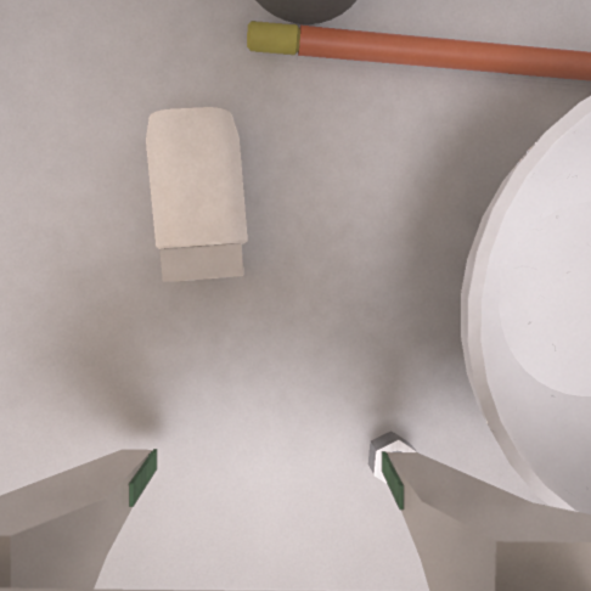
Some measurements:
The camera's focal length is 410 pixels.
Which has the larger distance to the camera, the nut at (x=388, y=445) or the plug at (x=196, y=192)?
nut
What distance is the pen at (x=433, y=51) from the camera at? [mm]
112
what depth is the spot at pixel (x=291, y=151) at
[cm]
11.8
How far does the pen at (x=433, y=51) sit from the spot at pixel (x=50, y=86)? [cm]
10.8
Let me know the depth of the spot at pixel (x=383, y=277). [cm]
12.4
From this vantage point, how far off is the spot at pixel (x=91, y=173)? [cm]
11.3
